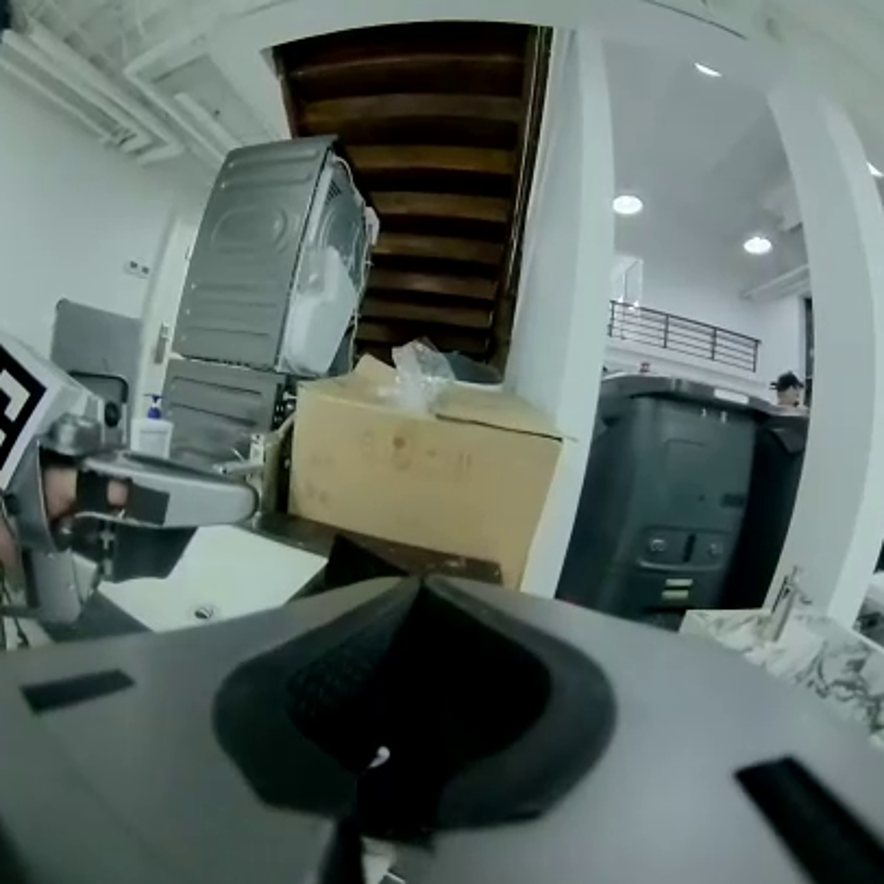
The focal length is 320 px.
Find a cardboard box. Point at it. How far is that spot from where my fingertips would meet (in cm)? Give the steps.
Where the fingertips would meet: pixel (400, 567), depth ≈ 10.7 cm
Cardboard box: pixel (460, 477), depth ≈ 58.1 cm
Ahead = object depth - fingertip depth = 58.1 - 10.7 = 47.4 cm
Right of the fingertips ≈ 7.8 cm
Down from the fingertips ≈ 6.3 cm
Straight-line distance = sqrt(ahead^2 + right^2 + down^2) = sqrt(47.4^2 + 7.8^2 + 6.3^2) = 48.4 cm
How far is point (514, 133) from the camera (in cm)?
130.9
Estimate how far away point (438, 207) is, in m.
1.718
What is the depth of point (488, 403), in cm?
84.6
